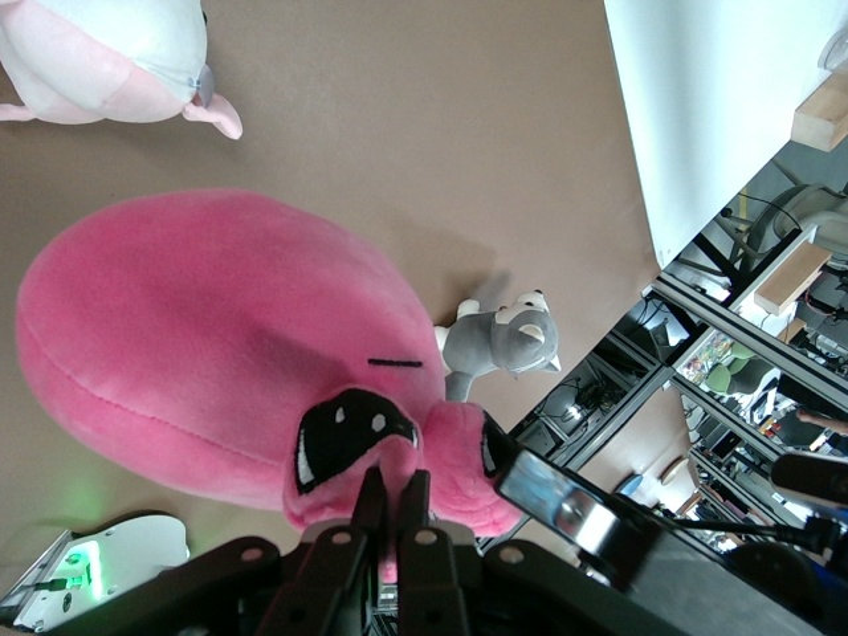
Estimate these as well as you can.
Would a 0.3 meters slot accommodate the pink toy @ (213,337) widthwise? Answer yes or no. yes
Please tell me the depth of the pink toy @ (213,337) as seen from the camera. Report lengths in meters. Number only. 0.210
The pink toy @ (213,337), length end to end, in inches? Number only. 7.7
